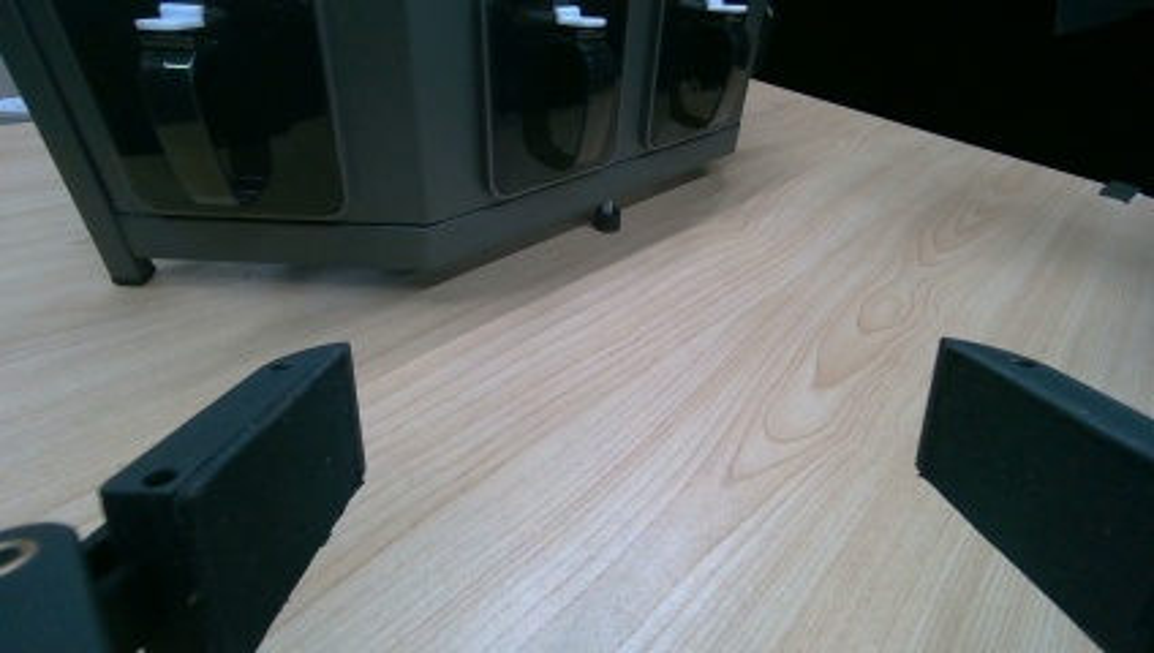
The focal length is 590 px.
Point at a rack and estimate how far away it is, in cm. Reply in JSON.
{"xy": [412, 140], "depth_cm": 24.2}
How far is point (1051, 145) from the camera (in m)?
0.640
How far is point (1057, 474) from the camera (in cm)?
7.4
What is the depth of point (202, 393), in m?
0.223
